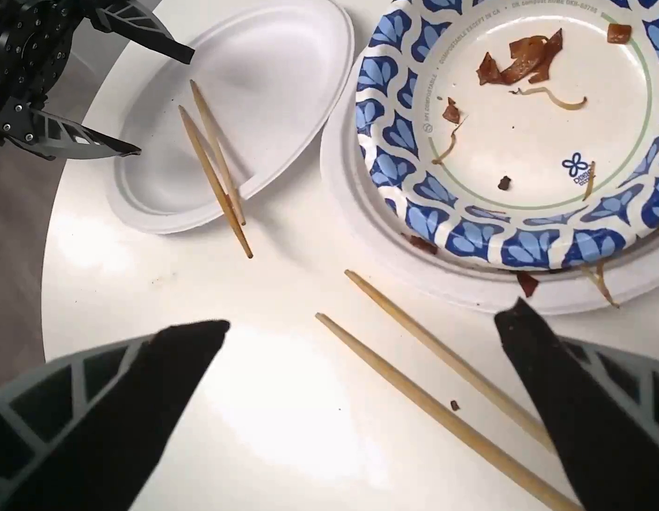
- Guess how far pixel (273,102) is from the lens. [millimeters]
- About 370 millimeters.
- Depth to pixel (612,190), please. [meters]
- 0.200 meters or so.
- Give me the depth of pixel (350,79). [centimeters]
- Somewhere near 31.4 centimeters.
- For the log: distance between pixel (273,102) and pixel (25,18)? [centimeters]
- My estimate is 19.1 centimeters.
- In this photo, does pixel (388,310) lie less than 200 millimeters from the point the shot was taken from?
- No
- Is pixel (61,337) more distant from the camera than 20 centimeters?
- Yes
